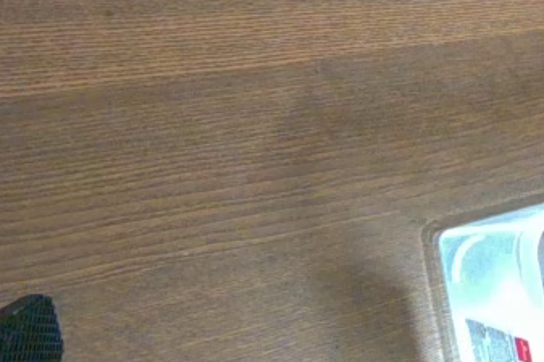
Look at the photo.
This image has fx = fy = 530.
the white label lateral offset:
right by 10.2 cm
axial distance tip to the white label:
13.0 cm
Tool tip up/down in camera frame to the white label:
down
